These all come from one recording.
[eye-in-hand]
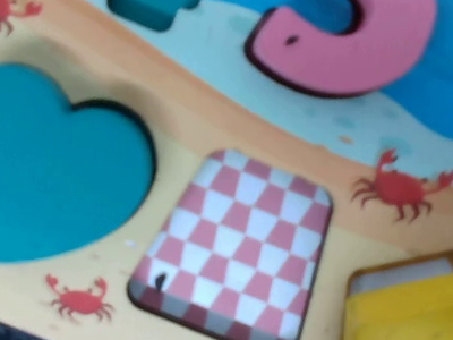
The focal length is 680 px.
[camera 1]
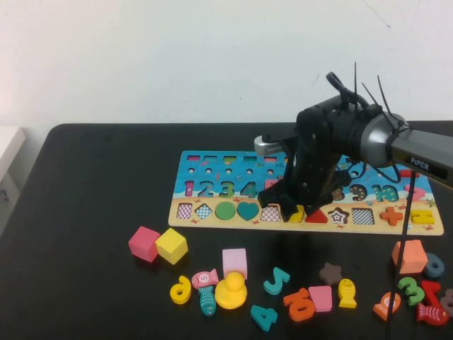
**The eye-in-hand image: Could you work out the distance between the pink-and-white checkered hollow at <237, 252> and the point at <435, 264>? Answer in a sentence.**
The straight-line distance between the pink-and-white checkered hollow at <237, 252> and the point at <435, 264> is 3 cm.

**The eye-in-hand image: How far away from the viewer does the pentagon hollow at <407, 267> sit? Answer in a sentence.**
The camera is separated from the pentagon hollow at <407, 267> by 10 cm.

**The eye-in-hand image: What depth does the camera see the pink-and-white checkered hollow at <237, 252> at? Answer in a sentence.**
Along the camera's viewing axis, the pink-and-white checkered hollow at <237, 252> is 10 cm out.

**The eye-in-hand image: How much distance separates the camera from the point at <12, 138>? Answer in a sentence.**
In camera coordinates, the point at <12, 138> has a depth of 9 cm.

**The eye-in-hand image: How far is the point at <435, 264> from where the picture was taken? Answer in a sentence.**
The distance from the camera to the point at <435, 264> comes out to 10 cm.

